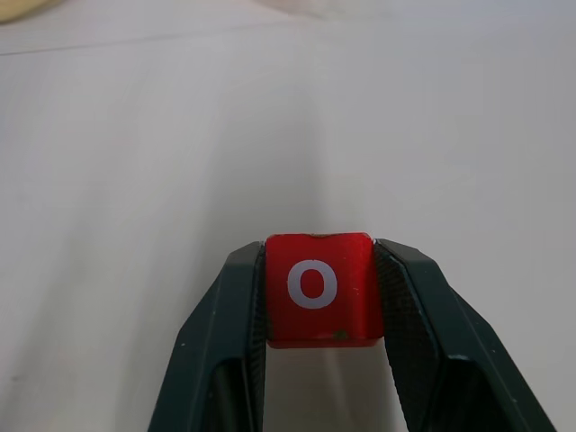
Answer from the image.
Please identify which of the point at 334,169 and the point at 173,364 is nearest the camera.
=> The point at 173,364
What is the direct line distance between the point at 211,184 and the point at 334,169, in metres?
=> 0.054 m
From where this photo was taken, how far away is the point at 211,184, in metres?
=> 0.153 m
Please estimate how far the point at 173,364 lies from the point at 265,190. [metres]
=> 0.098 m
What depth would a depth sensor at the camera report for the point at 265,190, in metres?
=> 0.150 m
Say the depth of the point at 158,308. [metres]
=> 0.123 m
